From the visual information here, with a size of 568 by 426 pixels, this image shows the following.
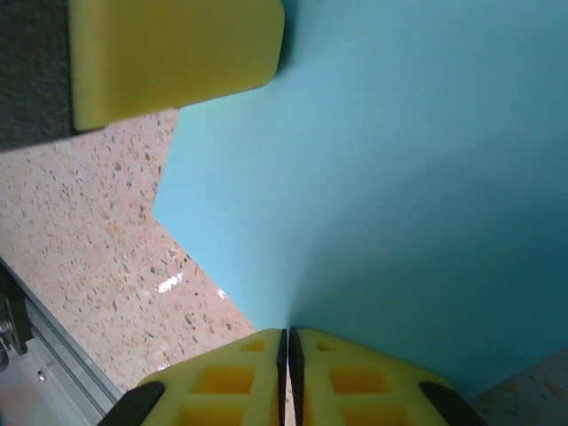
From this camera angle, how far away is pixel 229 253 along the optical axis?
100 millimetres

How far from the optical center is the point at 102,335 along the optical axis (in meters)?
0.183

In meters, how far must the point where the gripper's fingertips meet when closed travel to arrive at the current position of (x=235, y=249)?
0.030

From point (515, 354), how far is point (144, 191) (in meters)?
0.111

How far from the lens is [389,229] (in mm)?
68

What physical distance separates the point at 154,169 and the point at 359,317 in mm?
77

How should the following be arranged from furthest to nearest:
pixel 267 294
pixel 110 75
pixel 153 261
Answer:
pixel 153 261
pixel 267 294
pixel 110 75

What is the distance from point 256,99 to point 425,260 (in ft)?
0.164

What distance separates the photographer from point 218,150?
0.298 ft

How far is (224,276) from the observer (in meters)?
0.104

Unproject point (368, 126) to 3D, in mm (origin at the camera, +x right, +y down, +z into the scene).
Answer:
(16, -17, 65)

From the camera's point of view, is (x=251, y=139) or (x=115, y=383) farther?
(x=115, y=383)

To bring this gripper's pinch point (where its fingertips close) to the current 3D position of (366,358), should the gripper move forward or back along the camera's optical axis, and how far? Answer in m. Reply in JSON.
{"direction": "back", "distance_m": 0.022}

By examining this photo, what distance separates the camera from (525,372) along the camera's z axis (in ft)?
0.197

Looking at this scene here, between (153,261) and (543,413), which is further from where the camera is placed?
(153,261)

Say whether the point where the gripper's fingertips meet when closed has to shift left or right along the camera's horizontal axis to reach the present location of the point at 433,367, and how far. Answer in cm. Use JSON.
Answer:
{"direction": "right", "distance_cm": 3.0}

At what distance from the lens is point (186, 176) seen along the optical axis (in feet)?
0.334

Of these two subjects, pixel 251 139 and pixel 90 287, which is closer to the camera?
pixel 251 139

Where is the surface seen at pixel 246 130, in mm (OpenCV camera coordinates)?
(-9, -21, 83)

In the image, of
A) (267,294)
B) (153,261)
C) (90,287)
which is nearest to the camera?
(267,294)

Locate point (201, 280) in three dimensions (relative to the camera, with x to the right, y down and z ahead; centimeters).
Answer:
(-2.7, 2.1, 11.2)

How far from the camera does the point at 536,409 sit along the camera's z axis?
2.39 inches

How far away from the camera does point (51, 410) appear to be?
1.043 feet

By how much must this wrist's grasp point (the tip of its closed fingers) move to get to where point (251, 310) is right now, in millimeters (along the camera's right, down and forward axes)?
(-11, -7, 8)

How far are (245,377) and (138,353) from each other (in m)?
0.115

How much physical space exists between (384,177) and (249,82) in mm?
31

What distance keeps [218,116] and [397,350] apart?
0.227 ft
